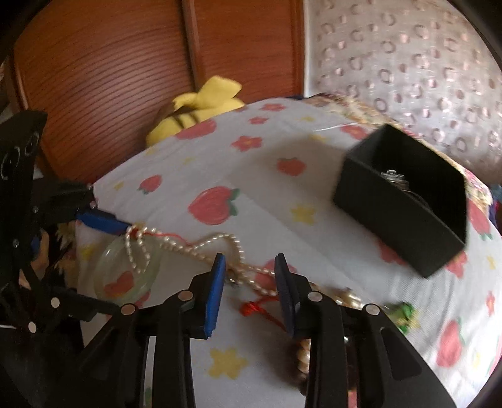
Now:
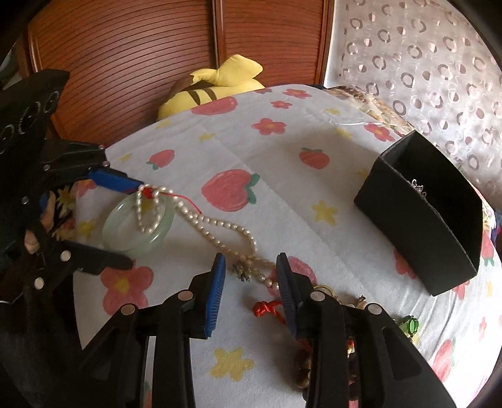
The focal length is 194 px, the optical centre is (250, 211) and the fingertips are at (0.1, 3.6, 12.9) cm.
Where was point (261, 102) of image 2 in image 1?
[239, 121]
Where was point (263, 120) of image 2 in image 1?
[241, 138]
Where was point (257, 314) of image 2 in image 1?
[246, 314]
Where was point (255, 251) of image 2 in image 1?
[242, 258]
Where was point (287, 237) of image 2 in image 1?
[269, 241]
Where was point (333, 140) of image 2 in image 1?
[308, 147]
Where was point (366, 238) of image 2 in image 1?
[347, 232]
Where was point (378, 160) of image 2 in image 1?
[347, 157]
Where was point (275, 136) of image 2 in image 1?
[253, 151]
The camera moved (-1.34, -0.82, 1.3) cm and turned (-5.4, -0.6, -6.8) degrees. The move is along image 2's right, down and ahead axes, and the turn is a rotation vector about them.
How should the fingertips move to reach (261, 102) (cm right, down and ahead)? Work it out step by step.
In image 1: (239, 121)
Lens distortion: too large to triangulate
Depth ≈ 28.5 cm
Right of the camera ≈ 1.8 cm
Down from the camera ≈ -18.1 cm
Offset = (right, down, depth) - fingertips = (1.8, -18.1, 28.5) - (0.1, 3.6, 12.9) = (1.7, -21.7, 15.6) cm
Would closing now pinch that exact spot? no
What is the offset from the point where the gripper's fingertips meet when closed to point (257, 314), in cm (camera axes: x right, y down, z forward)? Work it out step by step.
In image 1: (246, 314)
Lens distortion: significant, but it mostly cancels in the depth
Corrected for the turn = (246, 314) rotated by (5.4, 0.6, 6.8) degrees = (238, 291)
Shift in y = 291 - 314 = -23 px
Pixels from centre = 291 - 211 = 80 px
Depth = (focal length × move down - pixels from centre × move ahead) / shift = (194 × (-0.82) - 80 × 1.3) / (-23) = (-159.08 - 104) / (-23) = -263.08 / (-23) = 11.4 cm
Right of the camera ≈ 0.5 cm
Down from the camera ≈ 6.7 cm
Offset = (right, down, depth) - fingertips = (0.5, 6.7, 11.4) - (0.1, 3.6, 12.9) = (0.4, 3.1, -1.5) cm
Would closing now pinch that exact spot? no
